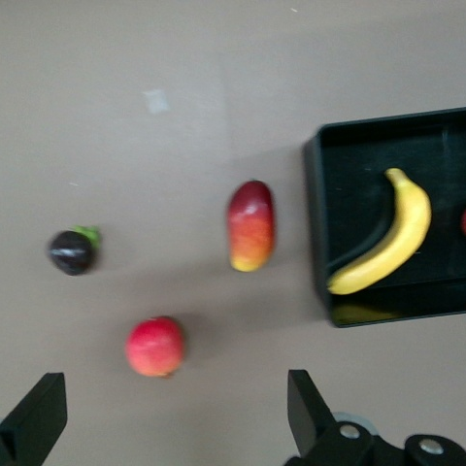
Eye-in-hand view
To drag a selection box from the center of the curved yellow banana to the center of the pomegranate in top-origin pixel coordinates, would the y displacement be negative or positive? positive
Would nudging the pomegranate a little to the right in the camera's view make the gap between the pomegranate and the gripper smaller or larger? smaller
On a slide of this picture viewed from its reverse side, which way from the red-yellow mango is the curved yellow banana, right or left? left
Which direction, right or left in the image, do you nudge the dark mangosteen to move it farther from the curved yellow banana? left
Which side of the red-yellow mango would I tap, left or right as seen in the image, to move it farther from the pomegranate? left
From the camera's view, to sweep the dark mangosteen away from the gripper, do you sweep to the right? no
